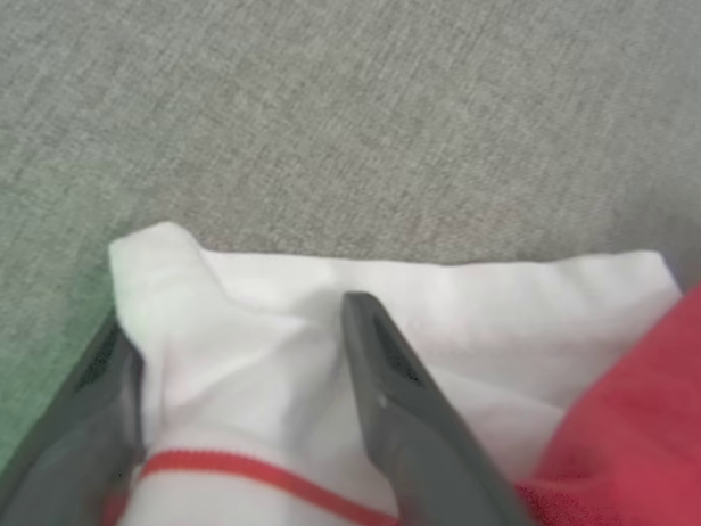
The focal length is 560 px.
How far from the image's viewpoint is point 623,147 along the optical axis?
0.140 m

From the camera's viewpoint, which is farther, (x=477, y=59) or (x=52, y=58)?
(x=477, y=59)

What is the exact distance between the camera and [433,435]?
0.246 ft

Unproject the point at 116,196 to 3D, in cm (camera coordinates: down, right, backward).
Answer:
(-1.3, -4.5, -10.0)

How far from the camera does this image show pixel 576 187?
5.30 inches

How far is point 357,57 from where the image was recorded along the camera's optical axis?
0.388 feet

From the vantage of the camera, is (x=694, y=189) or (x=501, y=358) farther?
(x=694, y=189)

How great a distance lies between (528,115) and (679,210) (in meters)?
0.045

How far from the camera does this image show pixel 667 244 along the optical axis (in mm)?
142

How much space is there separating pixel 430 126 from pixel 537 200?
1.17 inches

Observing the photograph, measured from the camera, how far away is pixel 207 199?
4.16 inches

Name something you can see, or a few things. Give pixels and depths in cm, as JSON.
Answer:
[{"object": "grey worktop", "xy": [258, 27], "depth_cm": 11.1}]

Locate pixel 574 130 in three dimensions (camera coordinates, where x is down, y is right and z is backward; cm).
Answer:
(-3.1, 5.1, -13.6)

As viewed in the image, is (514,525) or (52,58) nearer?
(514,525)

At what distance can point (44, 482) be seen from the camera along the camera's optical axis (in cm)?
6.3

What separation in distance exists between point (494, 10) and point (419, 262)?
6.3 centimetres

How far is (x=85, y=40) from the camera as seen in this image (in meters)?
0.100

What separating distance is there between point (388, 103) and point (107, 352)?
7.7cm
